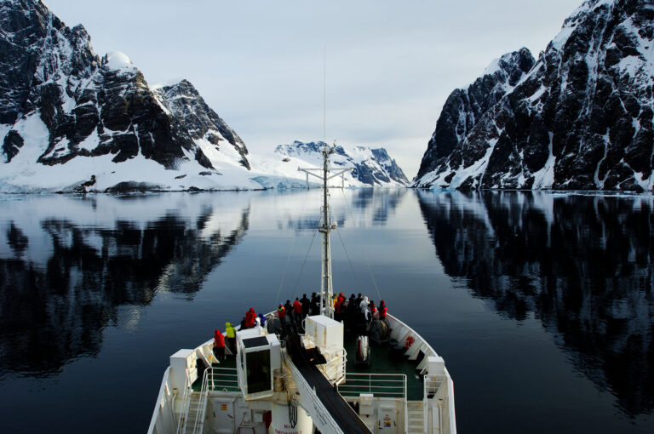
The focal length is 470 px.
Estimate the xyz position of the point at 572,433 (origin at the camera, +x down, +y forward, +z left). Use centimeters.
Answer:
(938, 2022, -1063)

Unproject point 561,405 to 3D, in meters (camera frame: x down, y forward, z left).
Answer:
(9.05, 22.42, -11.26)

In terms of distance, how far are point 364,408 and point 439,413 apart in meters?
2.92

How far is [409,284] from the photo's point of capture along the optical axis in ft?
150

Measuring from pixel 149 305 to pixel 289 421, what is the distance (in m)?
25.8

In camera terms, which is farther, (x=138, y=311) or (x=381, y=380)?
(x=138, y=311)

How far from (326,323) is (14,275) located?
150 ft

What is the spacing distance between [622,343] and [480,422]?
14.5 metres

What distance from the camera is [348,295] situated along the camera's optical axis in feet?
139

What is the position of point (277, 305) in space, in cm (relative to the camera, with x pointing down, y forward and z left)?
(748, 3966, 423)

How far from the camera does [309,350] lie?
55.8 feet

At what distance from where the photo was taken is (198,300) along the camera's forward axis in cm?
4044

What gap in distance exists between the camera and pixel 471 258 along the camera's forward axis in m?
58.5

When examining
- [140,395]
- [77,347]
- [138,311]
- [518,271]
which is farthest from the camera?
[518,271]

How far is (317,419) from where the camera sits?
14.9 m

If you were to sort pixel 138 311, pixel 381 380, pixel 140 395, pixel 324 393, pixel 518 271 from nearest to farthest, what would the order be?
pixel 324 393 < pixel 381 380 < pixel 140 395 < pixel 138 311 < pixel 518 271

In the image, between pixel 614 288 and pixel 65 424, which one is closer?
pixel 65 424

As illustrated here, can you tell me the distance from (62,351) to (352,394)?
2089cm

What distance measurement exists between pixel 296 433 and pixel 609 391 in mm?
16527

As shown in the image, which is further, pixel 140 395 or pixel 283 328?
pixel 140 395

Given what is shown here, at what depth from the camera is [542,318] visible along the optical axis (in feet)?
115

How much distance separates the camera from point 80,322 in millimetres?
35125

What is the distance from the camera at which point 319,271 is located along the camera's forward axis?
52.2 meters
